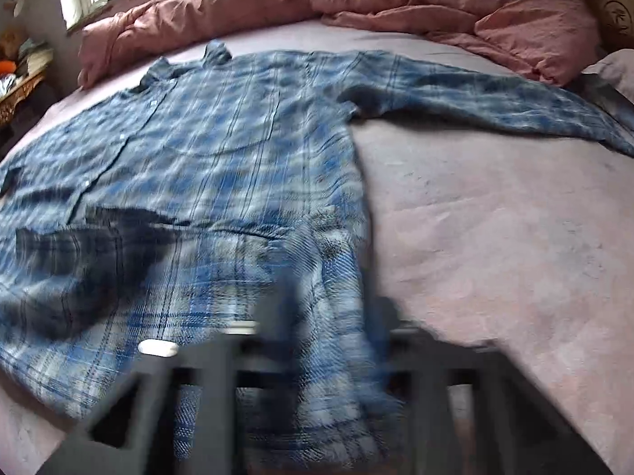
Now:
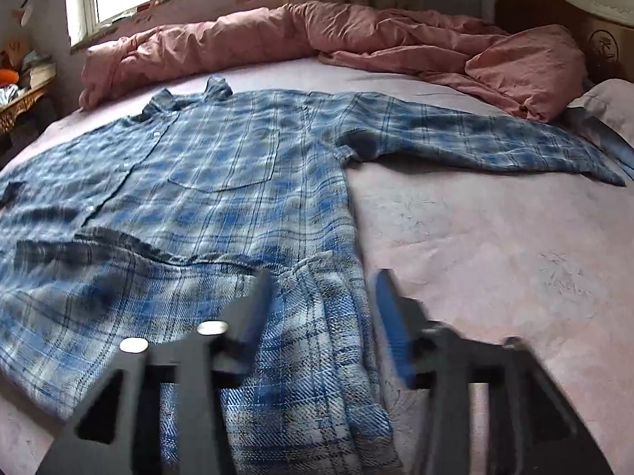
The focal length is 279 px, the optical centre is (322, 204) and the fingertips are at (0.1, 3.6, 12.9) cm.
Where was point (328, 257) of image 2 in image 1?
[329, 213]
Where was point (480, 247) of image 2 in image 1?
[494, 212]
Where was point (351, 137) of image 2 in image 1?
[355, 93]
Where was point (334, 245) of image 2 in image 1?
[340, 202]
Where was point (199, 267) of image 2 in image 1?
[196, 229]
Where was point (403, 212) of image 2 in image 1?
[411, 171]
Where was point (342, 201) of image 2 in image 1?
[348, 157]
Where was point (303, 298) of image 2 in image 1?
[303, 263]
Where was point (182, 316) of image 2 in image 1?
[180, 283]
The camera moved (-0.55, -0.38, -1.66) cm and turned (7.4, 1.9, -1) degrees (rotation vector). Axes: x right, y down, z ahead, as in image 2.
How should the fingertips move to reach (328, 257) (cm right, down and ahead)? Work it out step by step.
In image 1: (329, 213)
Lens distortion: small
Corrected for the turn = (329, 213) rotated by (-7.4, -1.9, 1) degrees = (319, 249)
Parallax in x = 319 − 328 = -9 px, too small to triangulate
Depth ≈ 16.7 cm
Right of the camera = (x − centre x) × depth / focal length = (328 − 322) × 16.7 / 279 = 0.4 cm
Down from the camera = (y − centre y) × depth / focal length = (257 − 204) × 16.7 / 279 = 3.2 cm
From the fingertips = (right, down, depth) − fingertips = (0.4, 3.2, 16.7) − (0.1, 3.6, 12.9) = (0.3, -0.4, 3.8) cm
Between the fingers? no
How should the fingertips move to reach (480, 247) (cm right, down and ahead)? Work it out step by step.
In image 1: (494, 212)
Lens distortion: too large to triangulate
Depth ≈ 18.2 cm
Right of the camera ≈ 11.8 cm
Down from the camera ≈ 3.2 cm
From the fingertips = (right, down, depth) − fingertips = (11.8, 3.2, 18.2) − (0.1, 3.6, 12.9) = (11.7, -0.4, 5.3) cm
Between the fingers? no
